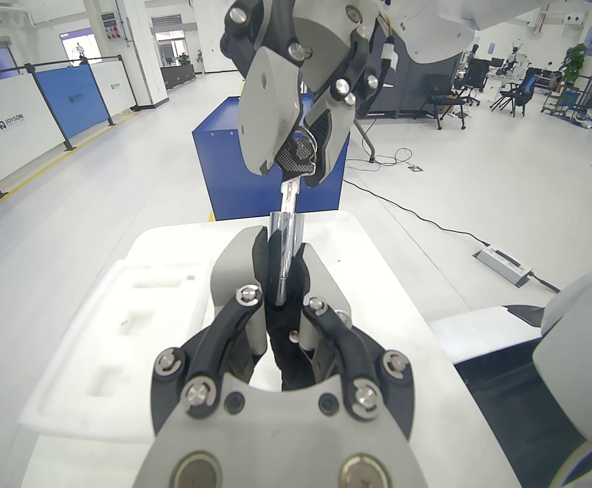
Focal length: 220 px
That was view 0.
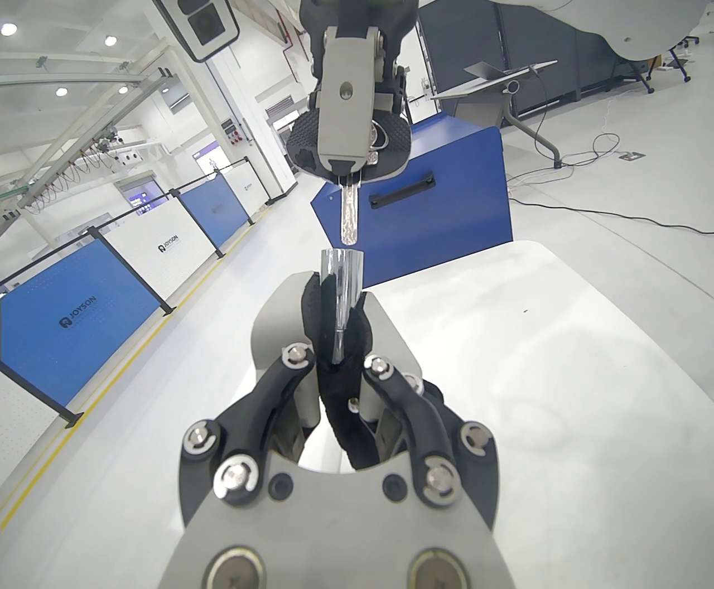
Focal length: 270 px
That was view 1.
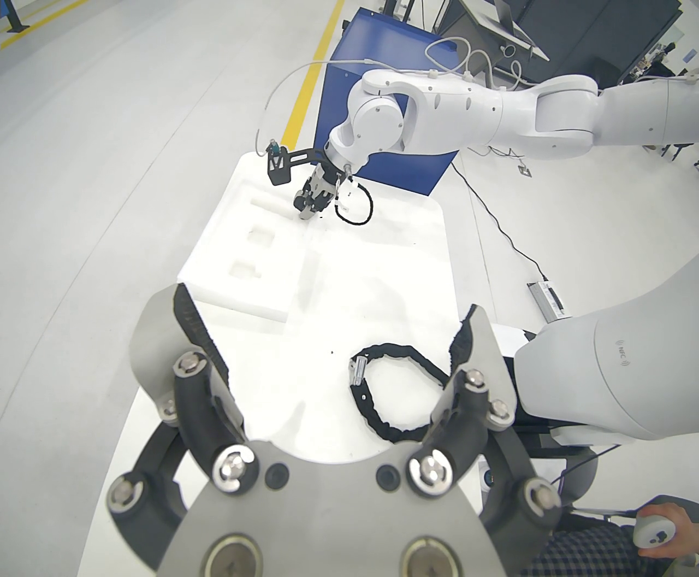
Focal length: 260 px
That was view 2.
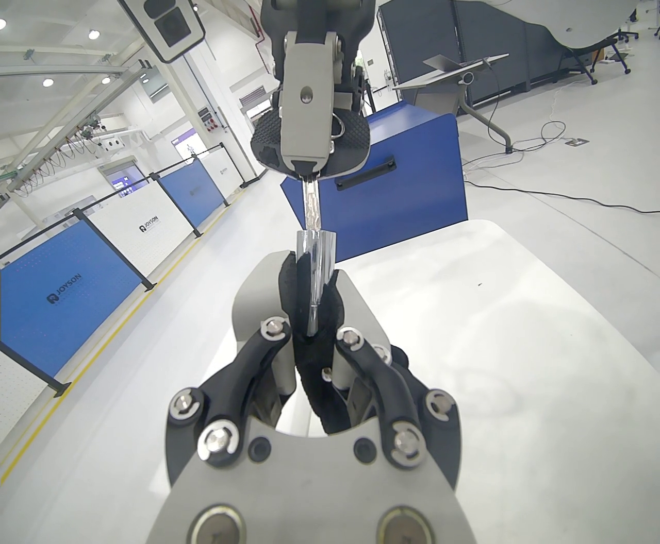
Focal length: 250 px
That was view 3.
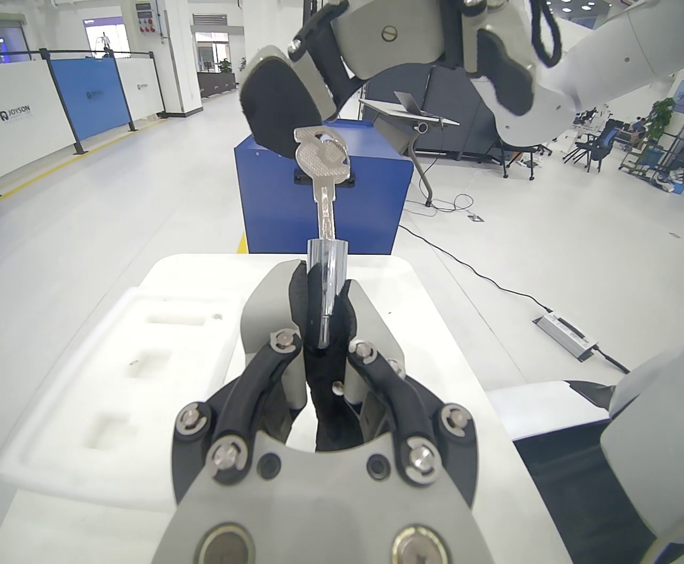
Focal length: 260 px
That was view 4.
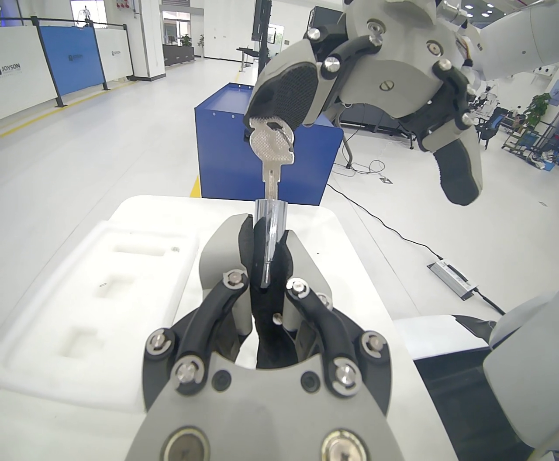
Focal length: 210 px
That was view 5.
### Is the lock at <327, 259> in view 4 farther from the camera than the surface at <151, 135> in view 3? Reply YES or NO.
NO

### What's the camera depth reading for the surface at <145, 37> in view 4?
Roughly 4.0 m

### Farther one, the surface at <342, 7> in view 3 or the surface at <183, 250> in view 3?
The surface at <183, 250> in view 3

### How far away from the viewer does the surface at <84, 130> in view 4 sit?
Roughly 3.2 m

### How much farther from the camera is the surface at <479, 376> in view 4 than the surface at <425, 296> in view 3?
0.7 m

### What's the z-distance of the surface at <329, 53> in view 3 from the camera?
Roughly 0.1 m

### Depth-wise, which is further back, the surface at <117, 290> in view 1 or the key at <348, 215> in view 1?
The surface at <117, 290> in view 1

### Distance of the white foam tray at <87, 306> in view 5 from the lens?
Roughly 0.3 m

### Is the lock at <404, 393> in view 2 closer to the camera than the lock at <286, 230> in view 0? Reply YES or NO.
NO

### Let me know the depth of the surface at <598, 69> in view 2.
Roughly 2.8 m

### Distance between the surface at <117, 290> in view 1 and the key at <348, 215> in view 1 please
Roughly 3.6 m

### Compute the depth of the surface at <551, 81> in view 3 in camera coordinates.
Roughly 3.1 m

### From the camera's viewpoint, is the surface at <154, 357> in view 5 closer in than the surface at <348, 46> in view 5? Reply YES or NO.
YES

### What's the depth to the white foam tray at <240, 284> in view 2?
Roughly 0.5 m

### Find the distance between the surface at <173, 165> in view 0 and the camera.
Roughly 2.5 m

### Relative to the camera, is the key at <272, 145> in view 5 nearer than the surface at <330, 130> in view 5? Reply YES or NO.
YES

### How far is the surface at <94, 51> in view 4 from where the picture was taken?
Roughly 3.1 m

